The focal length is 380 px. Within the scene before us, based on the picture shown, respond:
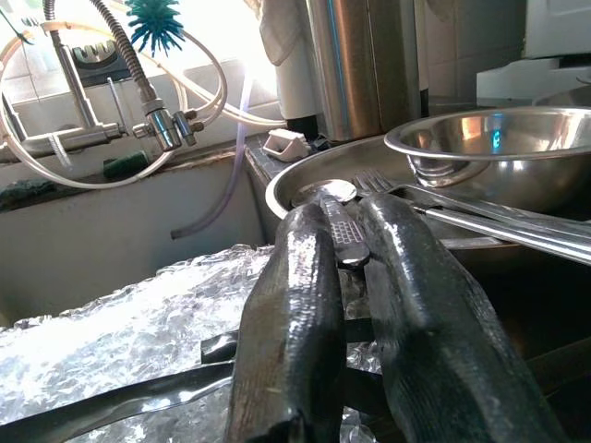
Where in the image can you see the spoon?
(338,190)

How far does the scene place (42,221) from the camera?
51.2 centimetres

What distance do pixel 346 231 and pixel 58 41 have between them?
1.791ft

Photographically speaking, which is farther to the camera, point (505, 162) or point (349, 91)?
point (349, 91)

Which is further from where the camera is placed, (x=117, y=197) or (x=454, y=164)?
(x=117, y=197)

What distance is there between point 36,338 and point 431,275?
13.0cm

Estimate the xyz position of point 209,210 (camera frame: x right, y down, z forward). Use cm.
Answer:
(-13.1, -0.1, 55.8)

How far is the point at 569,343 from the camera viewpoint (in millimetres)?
109

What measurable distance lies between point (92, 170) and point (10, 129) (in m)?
0.109

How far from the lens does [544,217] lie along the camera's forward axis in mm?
132

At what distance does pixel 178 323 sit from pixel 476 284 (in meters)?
0.087

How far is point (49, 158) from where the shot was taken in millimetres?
509

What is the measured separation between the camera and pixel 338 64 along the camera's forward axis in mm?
373

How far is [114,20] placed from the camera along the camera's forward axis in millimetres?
369

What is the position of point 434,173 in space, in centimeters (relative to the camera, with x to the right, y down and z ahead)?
(7.1, -1.9, 18.8)

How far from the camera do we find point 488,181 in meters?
0.169

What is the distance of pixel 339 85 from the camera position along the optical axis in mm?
379

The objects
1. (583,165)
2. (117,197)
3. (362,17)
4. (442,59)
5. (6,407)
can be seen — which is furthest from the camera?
(442,59)
